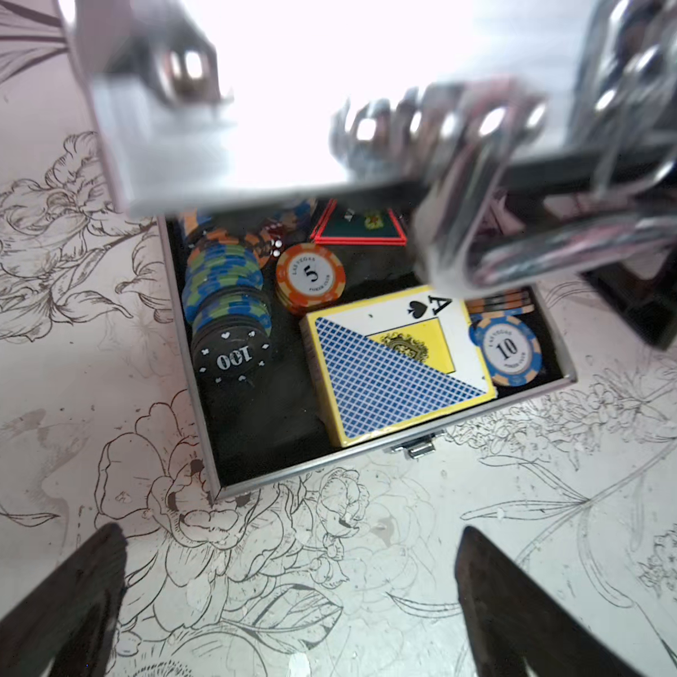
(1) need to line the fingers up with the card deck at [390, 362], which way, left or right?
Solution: Right.
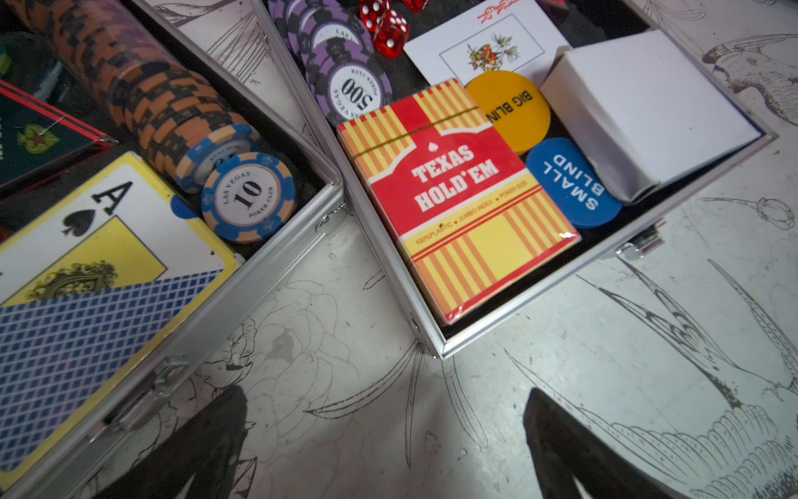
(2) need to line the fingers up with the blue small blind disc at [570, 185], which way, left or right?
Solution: Right.
